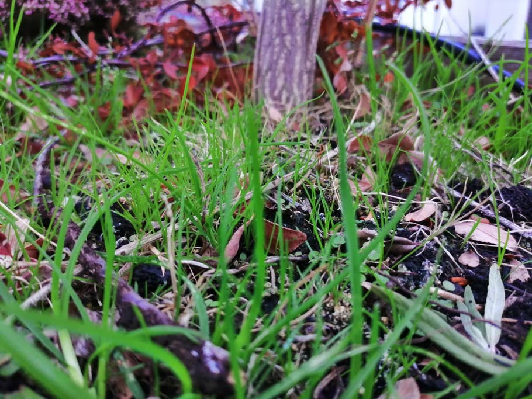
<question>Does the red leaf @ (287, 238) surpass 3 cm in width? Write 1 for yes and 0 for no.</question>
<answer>0</answer>
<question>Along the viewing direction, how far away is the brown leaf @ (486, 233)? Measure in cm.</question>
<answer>42.0 cm.</answer>
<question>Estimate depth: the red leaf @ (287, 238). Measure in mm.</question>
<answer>396 mm.</answer>
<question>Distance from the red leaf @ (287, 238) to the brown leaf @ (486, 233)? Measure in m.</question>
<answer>0.152 m.</answer>
